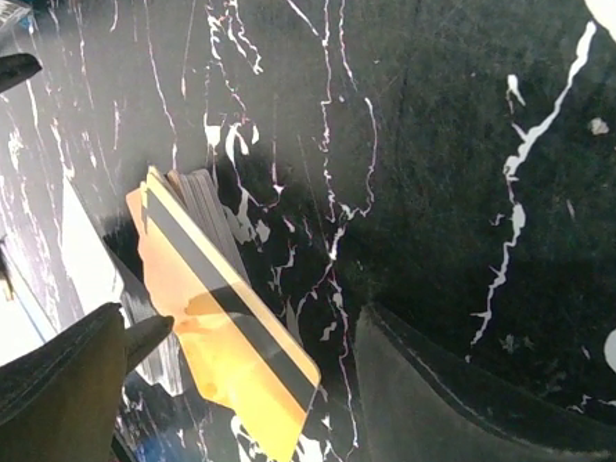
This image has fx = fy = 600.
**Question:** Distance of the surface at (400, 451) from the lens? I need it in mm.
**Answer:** ~108 millimetres

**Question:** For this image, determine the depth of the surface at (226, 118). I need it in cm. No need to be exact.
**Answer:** ~18 centimetres

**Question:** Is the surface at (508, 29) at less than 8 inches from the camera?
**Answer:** Yes

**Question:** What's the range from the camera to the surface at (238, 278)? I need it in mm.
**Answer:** ~170 millimetres

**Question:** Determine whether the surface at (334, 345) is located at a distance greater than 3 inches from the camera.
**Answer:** Yes

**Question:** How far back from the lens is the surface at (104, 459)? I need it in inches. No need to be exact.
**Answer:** ~5 inches

